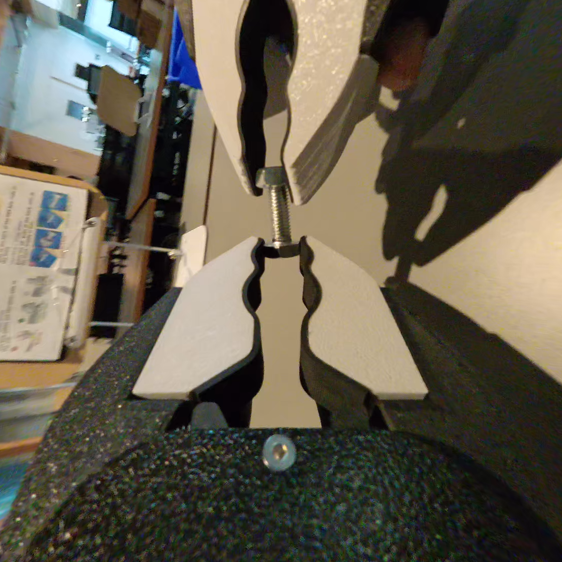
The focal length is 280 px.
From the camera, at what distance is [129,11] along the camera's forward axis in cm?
193.6

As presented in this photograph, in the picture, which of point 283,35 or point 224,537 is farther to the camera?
point 283,35

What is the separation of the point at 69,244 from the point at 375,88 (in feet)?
1.712

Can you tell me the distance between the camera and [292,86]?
8.9 cm

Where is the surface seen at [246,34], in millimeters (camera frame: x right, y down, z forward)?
(-12, -89, 94)

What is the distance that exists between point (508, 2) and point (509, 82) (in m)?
0.044

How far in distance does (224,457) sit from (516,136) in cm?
17.2

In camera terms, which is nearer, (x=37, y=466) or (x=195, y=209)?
(x=37, y=466)

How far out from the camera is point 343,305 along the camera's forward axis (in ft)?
0.296

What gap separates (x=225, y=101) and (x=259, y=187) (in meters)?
0.036

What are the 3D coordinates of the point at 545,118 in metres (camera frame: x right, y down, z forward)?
(0.116, -0.072, 0.117)

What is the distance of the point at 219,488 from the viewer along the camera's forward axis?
4.8 centimetres

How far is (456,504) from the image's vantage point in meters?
0.046

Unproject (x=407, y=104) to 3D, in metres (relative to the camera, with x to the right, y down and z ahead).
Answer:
(0.082, -0.116, 0.174)

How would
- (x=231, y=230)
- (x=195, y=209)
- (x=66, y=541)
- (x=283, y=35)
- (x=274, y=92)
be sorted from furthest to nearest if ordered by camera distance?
(x=195, y=209), (x=231, y=230), (x=274, y=92), (x=283, y=35), (x=66, y=541)

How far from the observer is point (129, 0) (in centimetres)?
186.8

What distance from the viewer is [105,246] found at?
3.543 meters

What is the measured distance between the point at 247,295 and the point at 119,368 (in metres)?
0.040

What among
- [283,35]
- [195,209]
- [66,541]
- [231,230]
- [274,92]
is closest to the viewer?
[66,541]

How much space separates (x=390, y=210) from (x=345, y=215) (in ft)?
0.130

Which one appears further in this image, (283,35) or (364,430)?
(283,35)

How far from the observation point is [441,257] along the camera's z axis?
0.489ft

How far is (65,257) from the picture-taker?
1.496 ft
